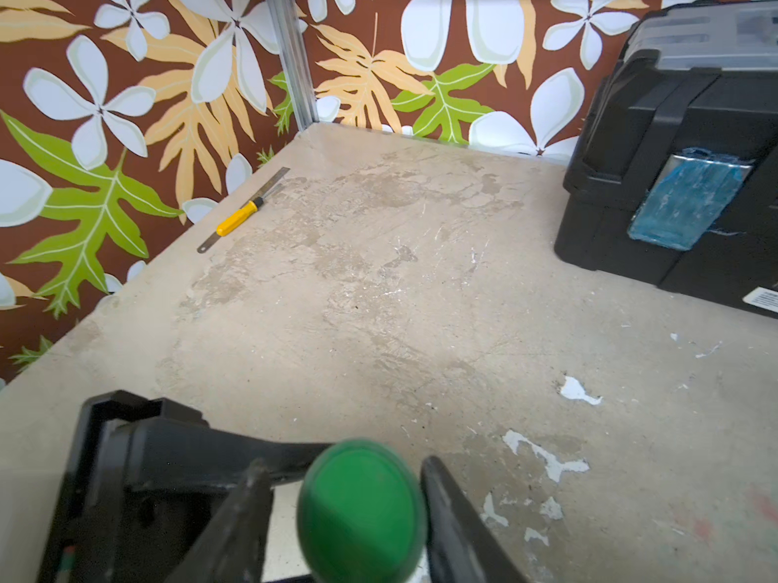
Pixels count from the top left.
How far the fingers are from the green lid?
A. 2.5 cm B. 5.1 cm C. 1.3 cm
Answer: C
